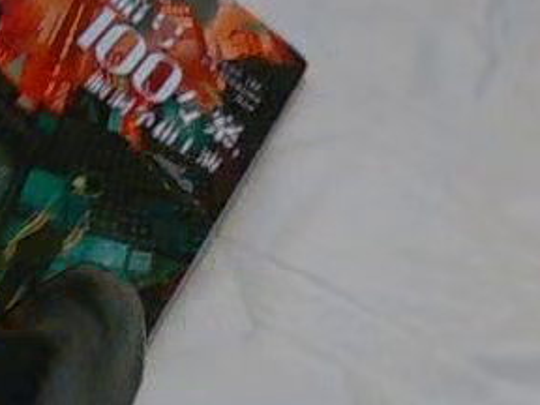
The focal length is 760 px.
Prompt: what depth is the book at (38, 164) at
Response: Roughly 288 mm

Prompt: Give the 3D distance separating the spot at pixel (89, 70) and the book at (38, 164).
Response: Roughly 47 mm

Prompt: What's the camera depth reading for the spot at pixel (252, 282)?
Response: Roughly 298 mm

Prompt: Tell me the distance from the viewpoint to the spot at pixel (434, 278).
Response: Roughly 314 mm

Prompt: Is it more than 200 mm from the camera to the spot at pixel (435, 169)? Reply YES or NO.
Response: YES

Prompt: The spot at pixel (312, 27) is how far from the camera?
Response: Roughly 418 mm

